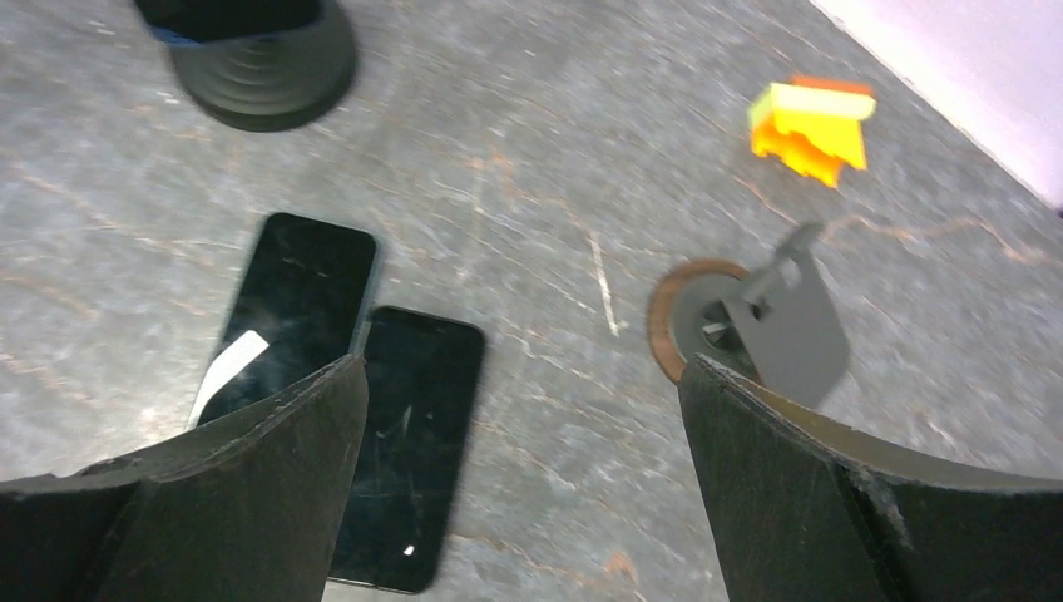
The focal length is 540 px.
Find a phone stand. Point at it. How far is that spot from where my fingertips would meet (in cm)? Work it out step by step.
Where the fingertips would meet: at (523, 364), depth ~ 15.0 cm
Phone stand: at (267, 82), depth ~ 32.6 cm
Forward = object depth - fingertip depth = 32.6 - 15.0 = 17.6 cm
Right of the fingertips ~ -15.7 cm
Down from the fingertips ~ -15.0 cm
Total distance = sqrt(forward**2 + right**2 + down**2) = sqrt(17.6**2 + (-15.7)**2 + (-15.0)**2) = 28.0 cm
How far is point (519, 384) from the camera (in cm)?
32.2
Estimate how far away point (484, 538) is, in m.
0.298
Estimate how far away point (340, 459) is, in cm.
12.6
